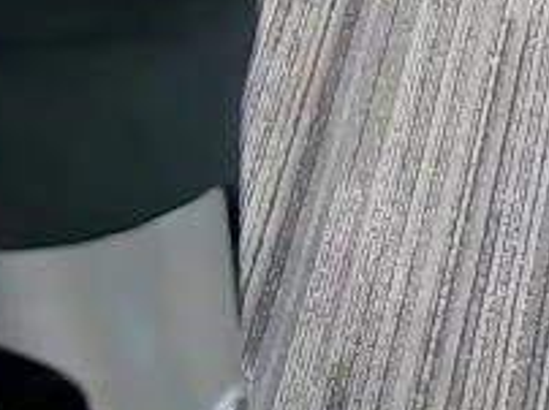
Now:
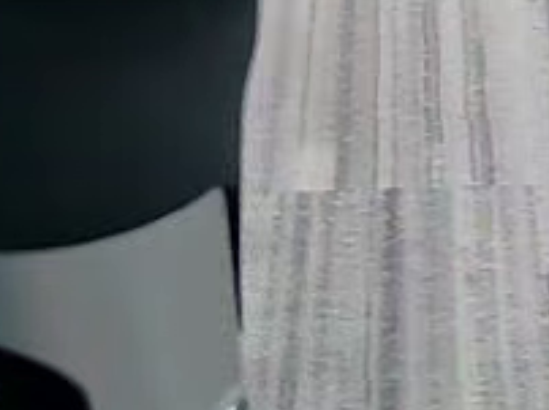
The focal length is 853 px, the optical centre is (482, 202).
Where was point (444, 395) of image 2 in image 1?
[380, 96]
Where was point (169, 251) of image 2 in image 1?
on the gripper
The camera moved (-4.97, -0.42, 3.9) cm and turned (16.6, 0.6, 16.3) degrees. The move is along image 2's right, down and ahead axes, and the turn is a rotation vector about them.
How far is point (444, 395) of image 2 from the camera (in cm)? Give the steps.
Match in image 1: (380, 96)
Lens distortion: small
With the camera's turn undone = (380, 96) rotated by (-16.6, -0.6, -16.3) degrees = (379, 377)
Shift in x = 379 - 444 = -65 px
Pixels from centre = 379 - 482 = -103 px
Depth = (focal length × move right - pixels from centre × move ahead) / shift = (853 × (-4.97) - (-103) × 3.9) / (-65) = (-4239.41 - (-401.7)) / (-65) = -3837.71 / (-65) = 59.0 cm
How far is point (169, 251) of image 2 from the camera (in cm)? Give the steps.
Match in image 1: it moves with the camera, so can't triangulate
Depth by eye ≈ 6.0 cm
